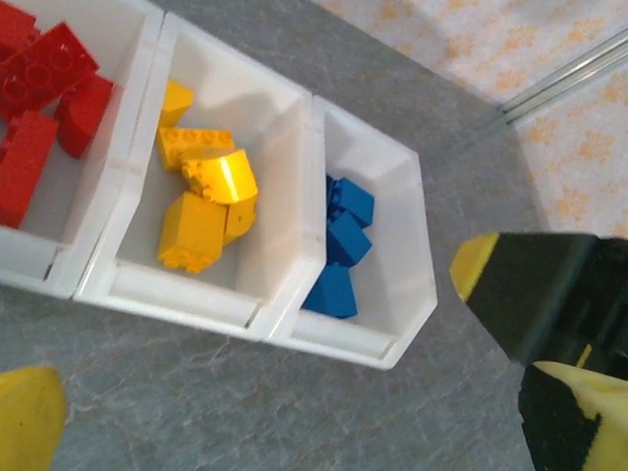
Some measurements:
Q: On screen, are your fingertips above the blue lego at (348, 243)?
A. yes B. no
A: B. no
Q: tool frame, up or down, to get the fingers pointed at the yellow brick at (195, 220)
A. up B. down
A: B. down
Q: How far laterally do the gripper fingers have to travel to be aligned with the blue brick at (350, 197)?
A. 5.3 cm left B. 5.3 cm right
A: B. 5.3 cm right
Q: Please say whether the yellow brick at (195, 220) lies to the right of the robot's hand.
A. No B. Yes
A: A. No
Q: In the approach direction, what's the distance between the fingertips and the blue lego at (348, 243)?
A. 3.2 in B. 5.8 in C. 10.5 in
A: C. 10.5 in
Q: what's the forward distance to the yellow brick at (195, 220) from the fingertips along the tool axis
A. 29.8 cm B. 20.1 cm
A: B. 20.1 cm
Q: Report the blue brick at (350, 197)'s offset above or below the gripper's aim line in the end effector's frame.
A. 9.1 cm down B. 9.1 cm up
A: A. 9.1 cm down
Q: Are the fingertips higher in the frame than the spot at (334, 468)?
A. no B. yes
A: B. yes
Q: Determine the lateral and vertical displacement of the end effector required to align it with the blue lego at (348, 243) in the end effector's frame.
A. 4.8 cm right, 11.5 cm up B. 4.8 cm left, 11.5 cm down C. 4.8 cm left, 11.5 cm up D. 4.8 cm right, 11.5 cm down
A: D. 4.8 cm right, 11.5 cm down
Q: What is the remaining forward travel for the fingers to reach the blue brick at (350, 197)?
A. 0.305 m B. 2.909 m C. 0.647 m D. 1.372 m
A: A. 0.305 m
